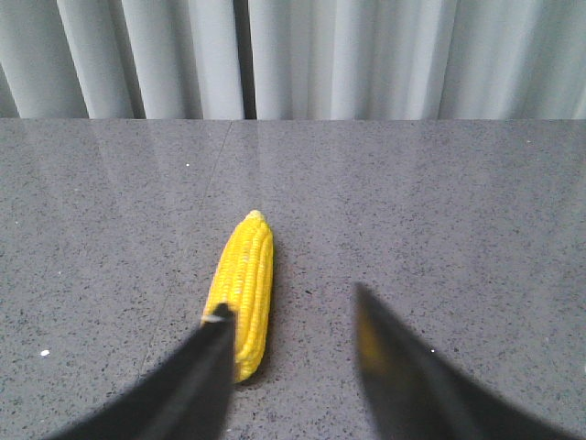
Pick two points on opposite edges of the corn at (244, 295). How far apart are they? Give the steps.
Physical size ≈ 4.6 cm
Edges: (210, 292), (269, 298)
Apparent size = √((269 − 210)² + (298 − 292)²) = 59 px
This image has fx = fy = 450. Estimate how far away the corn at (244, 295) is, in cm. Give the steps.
Distance from the camera = focal length × physical size / apparent size = 450 × 4.6 / 59 = 35.1 cm
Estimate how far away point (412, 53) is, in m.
0.645
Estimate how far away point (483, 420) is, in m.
0.064
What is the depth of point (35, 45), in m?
0.657
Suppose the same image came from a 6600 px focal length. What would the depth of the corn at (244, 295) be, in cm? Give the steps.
Distance from the camera = focal length × physical size / apparent size = 6600 × 4.6 / 59 = 514.6 cm
